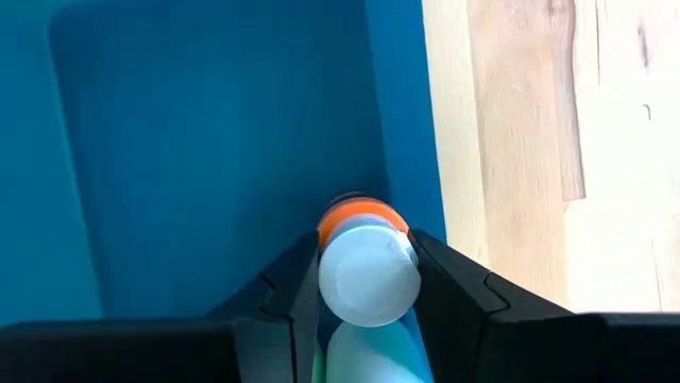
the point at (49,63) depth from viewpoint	17.0 cm
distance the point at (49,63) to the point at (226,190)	10.8 cm
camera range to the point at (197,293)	18.2 cm
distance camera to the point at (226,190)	17.8 cm
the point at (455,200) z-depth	18.2 cm
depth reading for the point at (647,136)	18.0 cm
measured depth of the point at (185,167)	17.7 cm
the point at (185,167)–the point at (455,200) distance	14.1 cm
